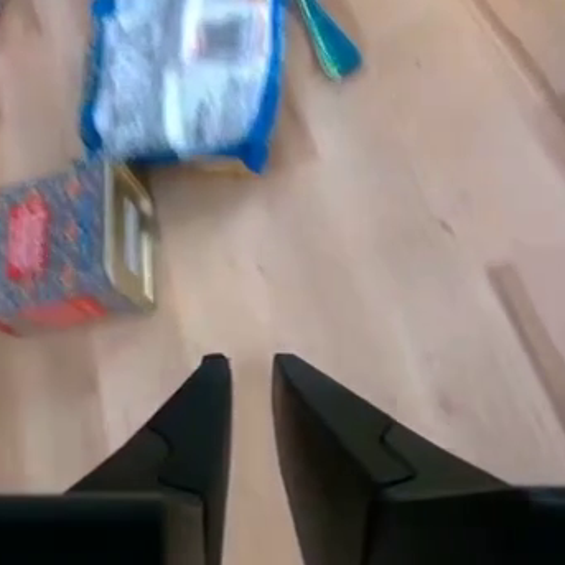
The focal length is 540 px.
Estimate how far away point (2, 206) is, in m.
0.26
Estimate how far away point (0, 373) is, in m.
0.28
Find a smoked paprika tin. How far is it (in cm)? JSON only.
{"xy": [60, 228], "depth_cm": 24.2}
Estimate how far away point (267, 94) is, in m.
0.25
